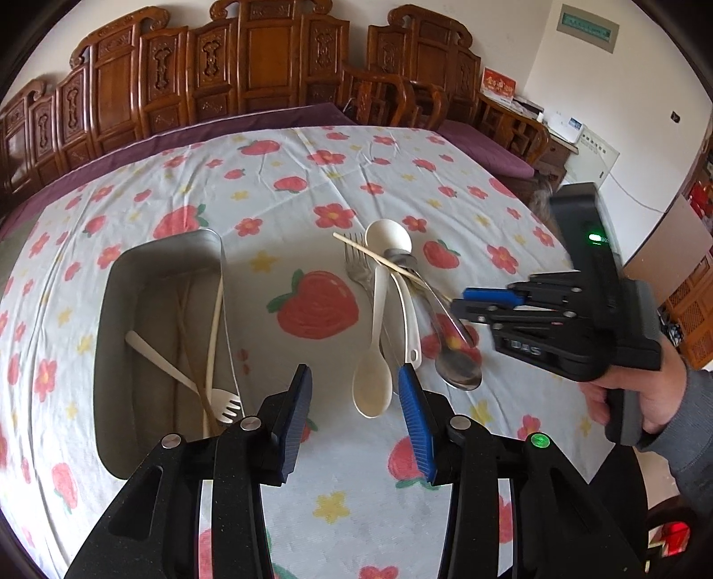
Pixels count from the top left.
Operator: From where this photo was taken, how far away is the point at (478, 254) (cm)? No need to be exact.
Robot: That's 35 centimetres.
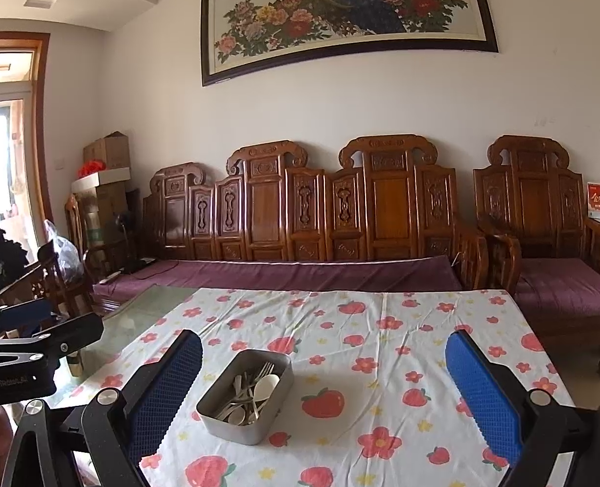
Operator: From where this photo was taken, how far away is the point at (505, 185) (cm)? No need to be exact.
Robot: That's 128 centimetres.
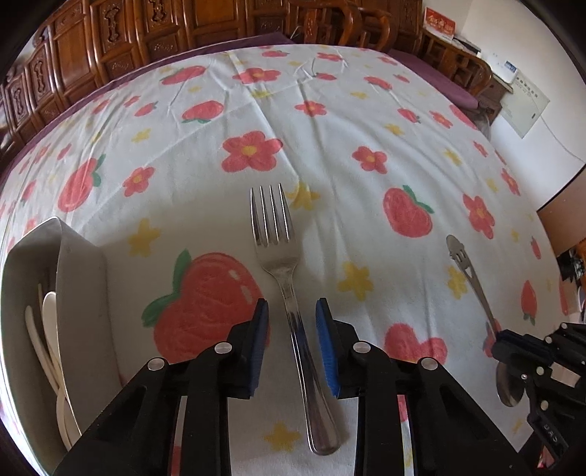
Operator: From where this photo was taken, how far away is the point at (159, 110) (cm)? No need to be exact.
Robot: That's 21 centimetres.
